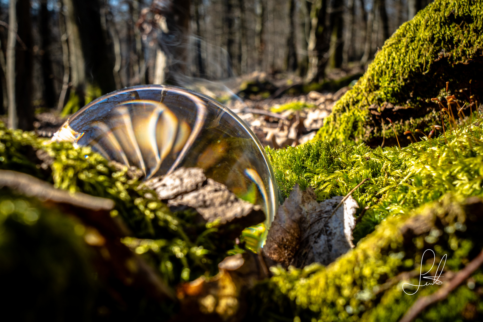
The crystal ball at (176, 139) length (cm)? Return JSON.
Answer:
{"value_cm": 7.4}
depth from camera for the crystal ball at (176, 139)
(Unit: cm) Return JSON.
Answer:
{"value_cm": 11.6}
